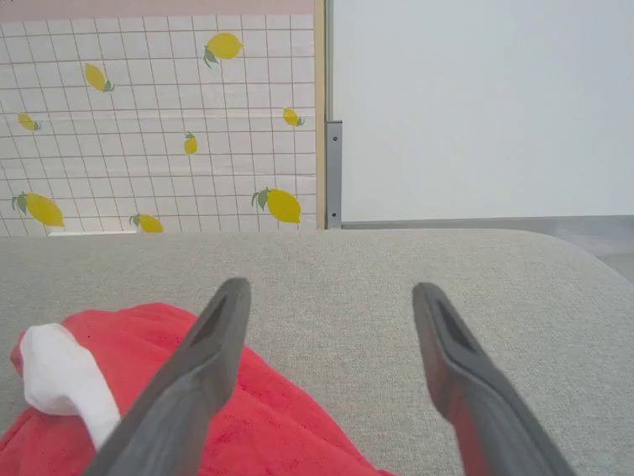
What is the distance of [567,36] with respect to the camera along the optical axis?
0.996 meters

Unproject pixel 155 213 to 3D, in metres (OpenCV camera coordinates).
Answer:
(-0.395, -0.061, 1.023)

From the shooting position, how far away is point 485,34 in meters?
0.990

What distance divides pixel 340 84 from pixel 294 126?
18.7cm

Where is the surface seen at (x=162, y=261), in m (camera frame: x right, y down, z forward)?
(-0.161, 0.025, 0.434)

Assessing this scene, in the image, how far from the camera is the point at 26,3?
821 mm

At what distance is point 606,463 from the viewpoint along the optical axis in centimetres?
22.7

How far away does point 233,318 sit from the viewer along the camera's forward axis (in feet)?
0.300

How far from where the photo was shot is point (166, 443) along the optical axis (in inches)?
2.52

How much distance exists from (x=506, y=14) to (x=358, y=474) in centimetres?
109.1

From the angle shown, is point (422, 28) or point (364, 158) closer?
point (422, 28)

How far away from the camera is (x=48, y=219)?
1.029m

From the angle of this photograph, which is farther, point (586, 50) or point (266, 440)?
point (586, 50)

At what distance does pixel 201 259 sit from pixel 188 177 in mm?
599

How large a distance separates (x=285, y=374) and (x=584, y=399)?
200mm

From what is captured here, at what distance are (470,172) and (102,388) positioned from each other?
1.108m

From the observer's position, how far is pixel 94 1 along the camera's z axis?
2.706 feet

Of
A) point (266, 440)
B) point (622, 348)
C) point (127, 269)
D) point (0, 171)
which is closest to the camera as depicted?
point (266, 440)

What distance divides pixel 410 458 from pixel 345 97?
0.938 m

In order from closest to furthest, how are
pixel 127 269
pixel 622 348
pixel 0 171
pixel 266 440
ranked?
pixel 266 440, pixel 622 348, pixel 127 269, pixel 0 171

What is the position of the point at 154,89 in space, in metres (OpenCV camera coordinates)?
(-0.347, -0.318, 0.899)

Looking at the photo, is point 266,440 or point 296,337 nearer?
point 266,440

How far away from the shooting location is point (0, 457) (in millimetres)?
193
